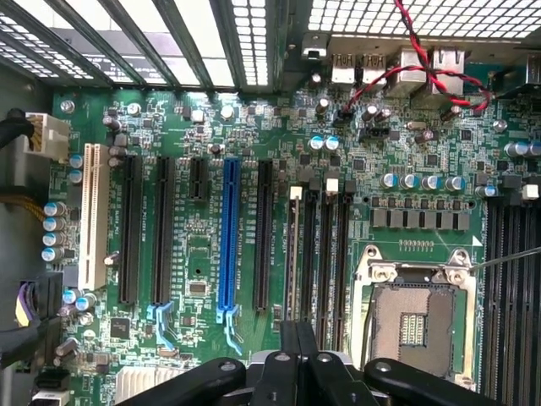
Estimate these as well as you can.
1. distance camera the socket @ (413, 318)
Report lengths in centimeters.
20.6 cm
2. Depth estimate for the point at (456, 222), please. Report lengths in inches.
8.0 in
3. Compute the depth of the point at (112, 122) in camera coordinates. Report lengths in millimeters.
197 mm
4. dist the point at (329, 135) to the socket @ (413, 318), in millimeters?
125 mm
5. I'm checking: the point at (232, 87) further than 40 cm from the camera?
No
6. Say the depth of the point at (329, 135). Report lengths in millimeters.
208 mm
